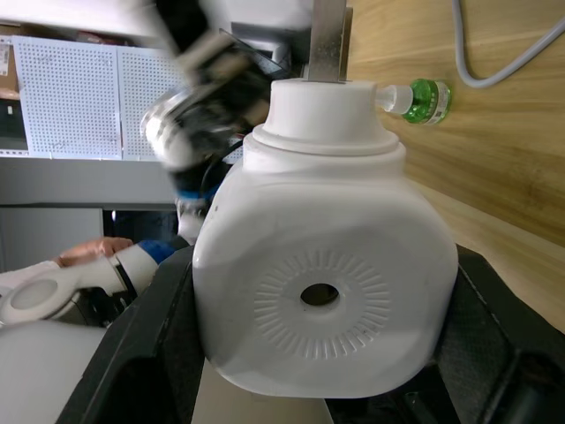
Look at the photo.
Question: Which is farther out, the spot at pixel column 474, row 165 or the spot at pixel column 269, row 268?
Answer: The spot at pixel column 474, row 165

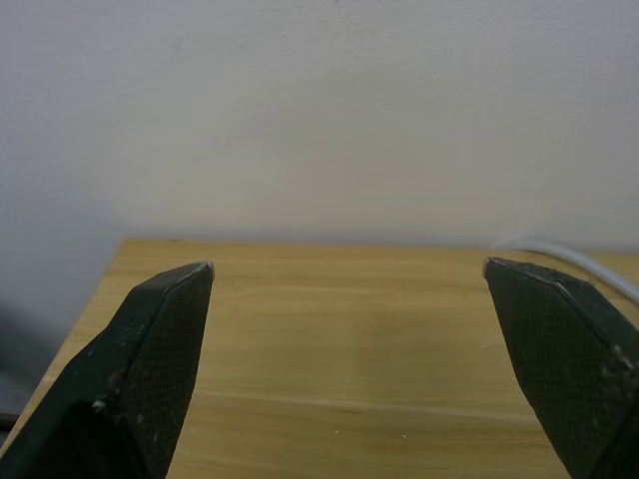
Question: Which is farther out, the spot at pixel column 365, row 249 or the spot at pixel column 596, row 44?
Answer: The spot at pixel column 365, row 249

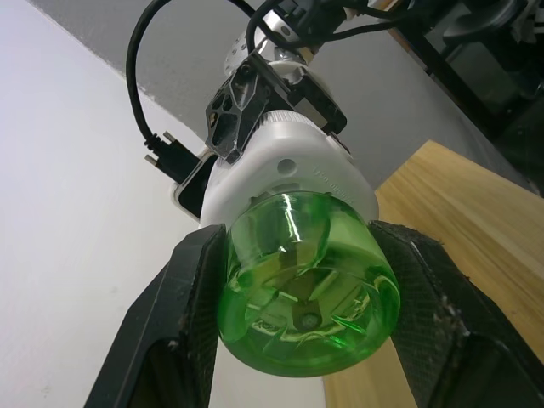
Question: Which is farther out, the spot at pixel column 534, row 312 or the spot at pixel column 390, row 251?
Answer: The spot at pixel column 534, row 312

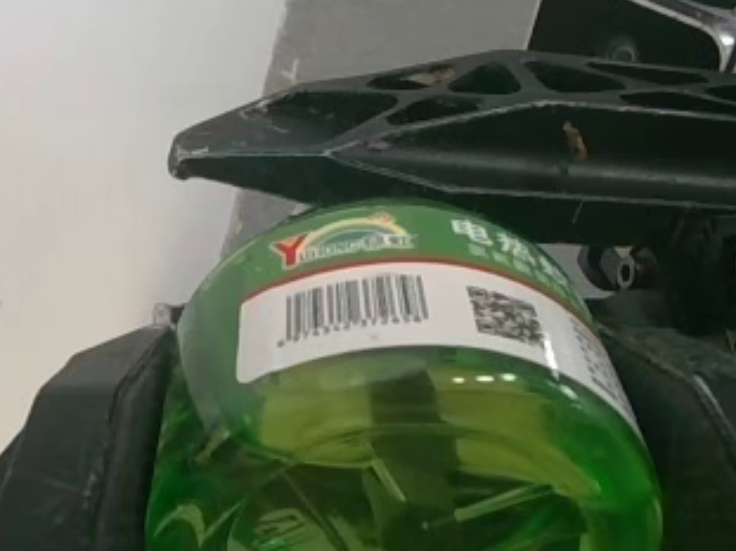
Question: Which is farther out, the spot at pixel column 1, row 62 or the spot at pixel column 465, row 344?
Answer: The spot at pixel column 1, row 62

